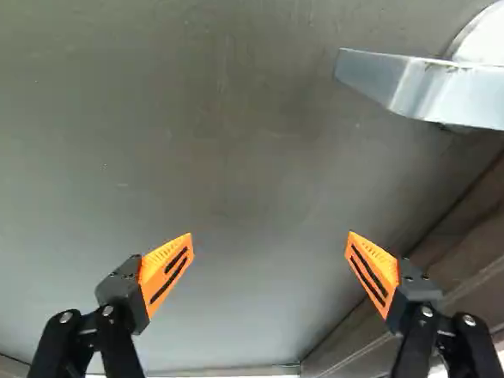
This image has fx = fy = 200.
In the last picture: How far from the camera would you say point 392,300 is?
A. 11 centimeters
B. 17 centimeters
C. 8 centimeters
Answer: A
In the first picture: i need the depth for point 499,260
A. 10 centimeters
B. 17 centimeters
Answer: B
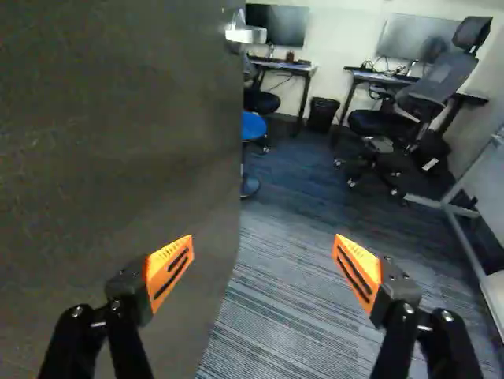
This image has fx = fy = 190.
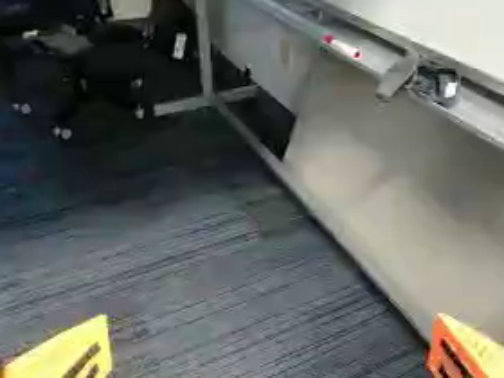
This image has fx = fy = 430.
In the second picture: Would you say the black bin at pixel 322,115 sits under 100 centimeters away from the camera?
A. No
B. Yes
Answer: A
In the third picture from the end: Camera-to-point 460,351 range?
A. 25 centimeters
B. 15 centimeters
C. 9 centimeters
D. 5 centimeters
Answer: C
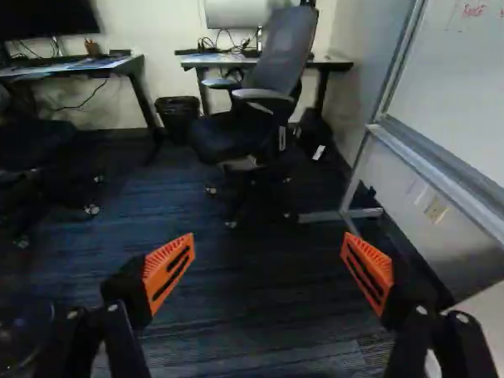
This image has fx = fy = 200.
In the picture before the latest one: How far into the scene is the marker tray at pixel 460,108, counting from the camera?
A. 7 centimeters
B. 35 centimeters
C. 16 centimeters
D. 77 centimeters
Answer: D
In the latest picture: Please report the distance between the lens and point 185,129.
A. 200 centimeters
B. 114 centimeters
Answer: A
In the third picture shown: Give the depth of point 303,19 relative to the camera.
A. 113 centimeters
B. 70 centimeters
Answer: A
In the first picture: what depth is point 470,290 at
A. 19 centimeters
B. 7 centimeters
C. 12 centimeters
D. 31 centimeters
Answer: A
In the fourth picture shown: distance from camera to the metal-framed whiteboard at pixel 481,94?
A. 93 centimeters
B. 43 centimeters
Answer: B
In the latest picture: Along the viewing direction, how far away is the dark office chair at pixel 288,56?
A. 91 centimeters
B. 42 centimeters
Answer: A
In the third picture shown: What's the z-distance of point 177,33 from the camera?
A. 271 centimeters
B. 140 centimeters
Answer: A
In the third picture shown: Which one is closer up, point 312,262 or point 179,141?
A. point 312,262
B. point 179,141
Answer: A
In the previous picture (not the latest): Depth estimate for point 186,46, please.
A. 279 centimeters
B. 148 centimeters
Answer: A
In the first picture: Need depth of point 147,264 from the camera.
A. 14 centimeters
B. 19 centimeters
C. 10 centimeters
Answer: A
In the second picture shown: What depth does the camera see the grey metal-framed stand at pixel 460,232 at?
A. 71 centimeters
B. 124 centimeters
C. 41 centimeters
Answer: B
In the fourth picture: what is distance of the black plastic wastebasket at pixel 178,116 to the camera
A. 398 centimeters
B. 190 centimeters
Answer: B
